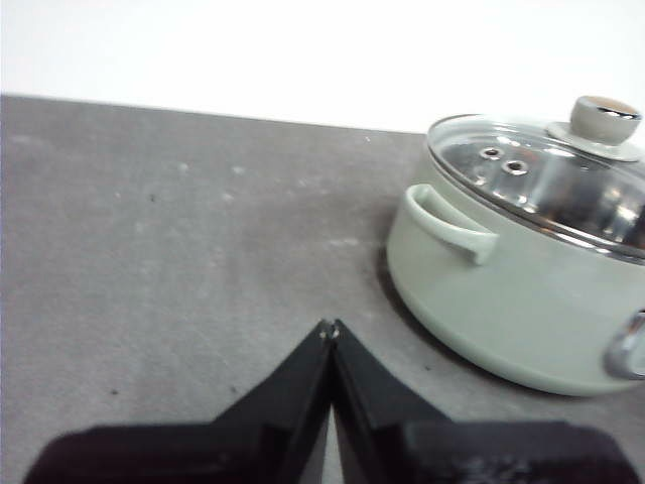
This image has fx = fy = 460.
1. Tell me the distance from the viewpoint to the pot at pixel (516, 242). In inches, please.
11.2 inches
2. left or right for the pot at pixel (516, 242)
right
